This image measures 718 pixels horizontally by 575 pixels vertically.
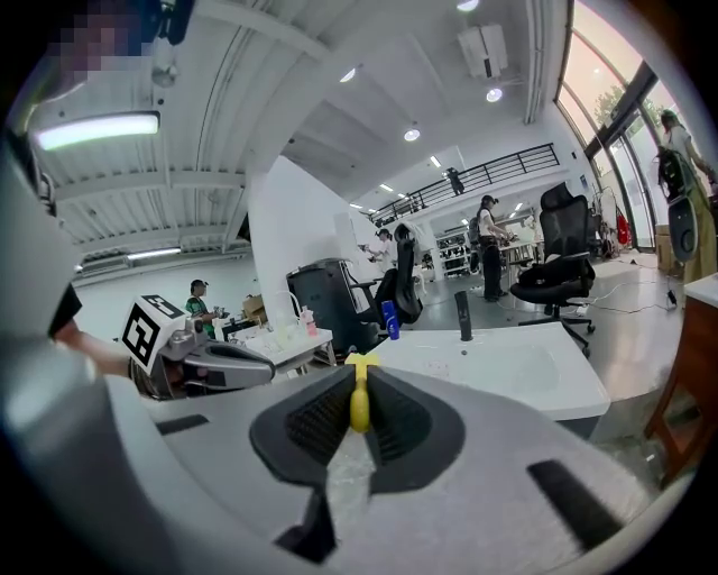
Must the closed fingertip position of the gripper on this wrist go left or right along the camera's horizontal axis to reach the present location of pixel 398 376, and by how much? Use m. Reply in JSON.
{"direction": "right", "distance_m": 0.028}

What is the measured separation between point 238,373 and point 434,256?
6.469 m

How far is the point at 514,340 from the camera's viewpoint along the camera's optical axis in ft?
1.414

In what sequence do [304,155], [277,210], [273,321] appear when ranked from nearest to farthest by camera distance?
1. [273,321]
2. [277,210]
3. [304,155]

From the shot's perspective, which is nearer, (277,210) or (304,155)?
(277,210)

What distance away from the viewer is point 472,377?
1.486ft

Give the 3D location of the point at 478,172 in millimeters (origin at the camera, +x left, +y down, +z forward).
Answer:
(-3875, -3596, 4349)

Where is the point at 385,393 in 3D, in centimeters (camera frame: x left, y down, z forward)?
(-1.3, 6.2, 8.2)

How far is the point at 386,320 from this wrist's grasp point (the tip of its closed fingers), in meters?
0.676

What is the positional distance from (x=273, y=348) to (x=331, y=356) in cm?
37.9

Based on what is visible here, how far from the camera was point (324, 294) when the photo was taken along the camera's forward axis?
5.352 feet

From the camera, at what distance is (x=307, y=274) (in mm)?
1690

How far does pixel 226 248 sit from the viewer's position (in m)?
3.523

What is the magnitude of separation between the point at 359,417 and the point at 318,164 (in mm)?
7243

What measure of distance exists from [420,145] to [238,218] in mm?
6067

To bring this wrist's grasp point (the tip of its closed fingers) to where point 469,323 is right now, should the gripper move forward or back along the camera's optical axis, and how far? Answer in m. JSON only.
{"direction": "forward", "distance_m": 0.437}

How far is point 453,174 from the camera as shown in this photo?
497.5cm

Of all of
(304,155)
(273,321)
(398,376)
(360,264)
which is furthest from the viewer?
(304,155)

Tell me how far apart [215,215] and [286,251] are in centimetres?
212.0

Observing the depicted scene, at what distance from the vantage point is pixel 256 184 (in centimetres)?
168.9

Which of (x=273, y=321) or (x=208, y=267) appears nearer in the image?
(x=273, y=321)

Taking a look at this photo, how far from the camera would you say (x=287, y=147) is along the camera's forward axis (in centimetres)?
447.9

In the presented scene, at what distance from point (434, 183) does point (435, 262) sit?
2931 mm

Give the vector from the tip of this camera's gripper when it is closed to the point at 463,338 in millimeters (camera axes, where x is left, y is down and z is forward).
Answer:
(-390, 165, 450)

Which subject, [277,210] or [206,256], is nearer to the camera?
[277,210]

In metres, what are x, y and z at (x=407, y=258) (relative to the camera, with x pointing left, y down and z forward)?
(-0.382, -0.181, 1.361)

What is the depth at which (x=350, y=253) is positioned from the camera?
275.6 centimetres
